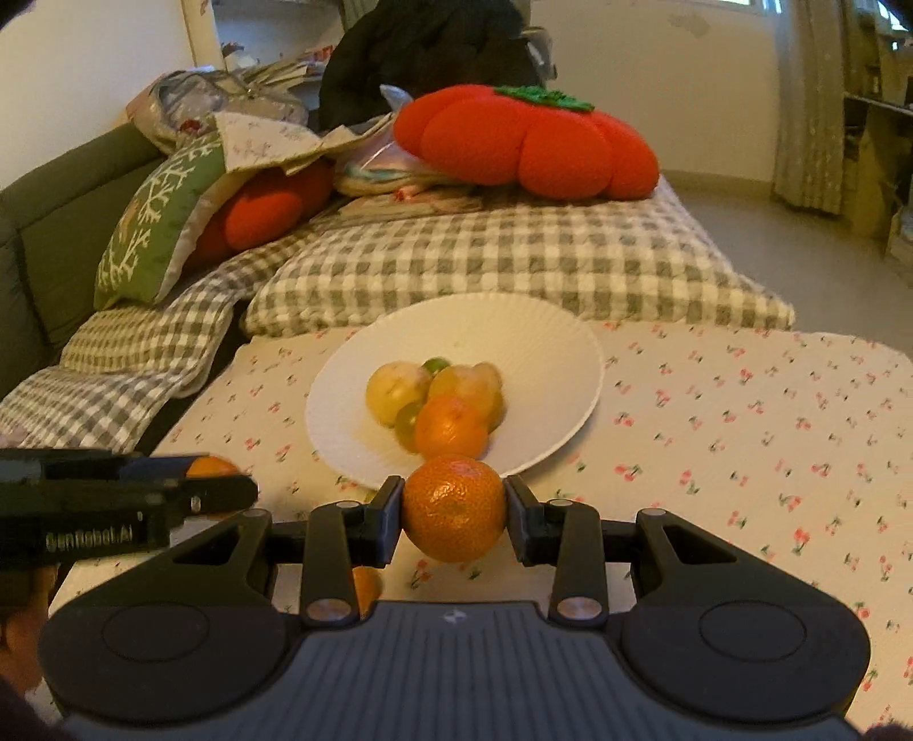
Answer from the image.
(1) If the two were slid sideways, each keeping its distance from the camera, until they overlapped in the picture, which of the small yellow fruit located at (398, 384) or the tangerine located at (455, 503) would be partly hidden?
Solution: the small yellow fruit
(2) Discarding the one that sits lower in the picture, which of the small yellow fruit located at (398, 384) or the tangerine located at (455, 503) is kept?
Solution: the small yellow fruit
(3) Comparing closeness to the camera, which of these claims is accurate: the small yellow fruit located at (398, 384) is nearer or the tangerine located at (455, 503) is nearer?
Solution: the tangerine is nearer
